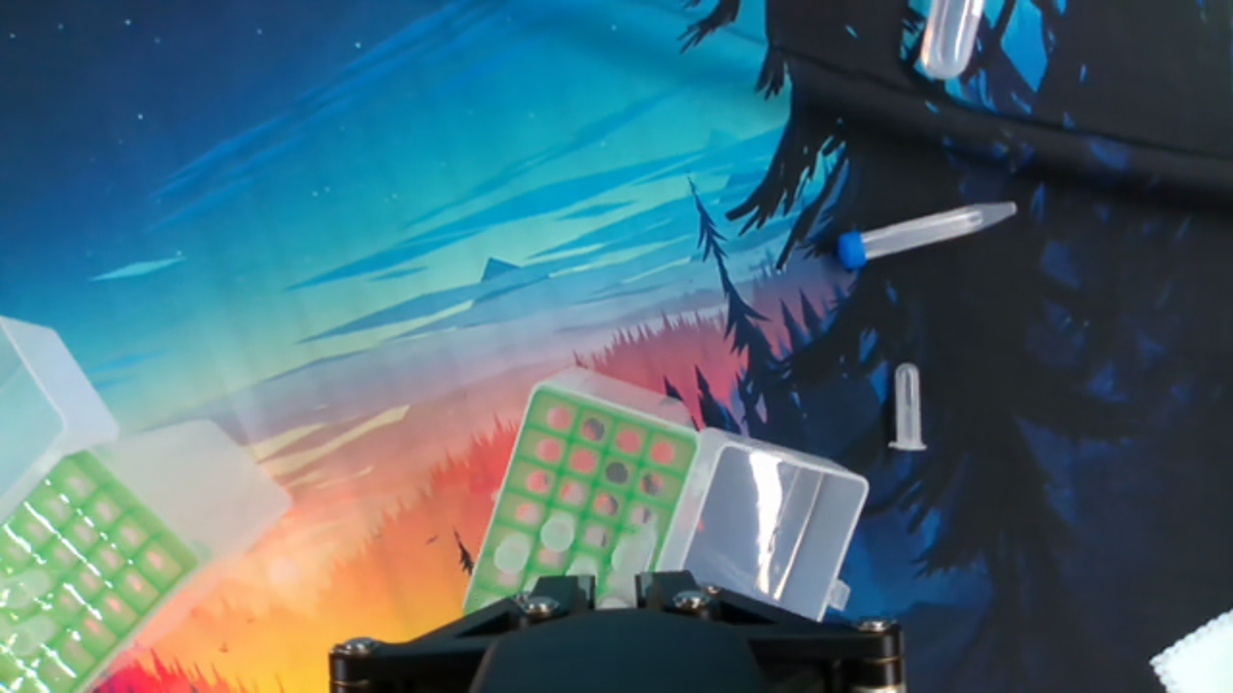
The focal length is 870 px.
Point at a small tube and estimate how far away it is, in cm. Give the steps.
Pixel: (906, 441)
Opposite edges: (908, 364), (908, 449)
Size in the image = 449 - 364 = 85 px
Real size ≈ 5.3 cm
Distance = focal length * real size / size in the image = 870 * 5.3 / 85 = 54.2 cm
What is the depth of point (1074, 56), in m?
0.520
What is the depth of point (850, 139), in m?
0.531
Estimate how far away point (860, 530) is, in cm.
55.6
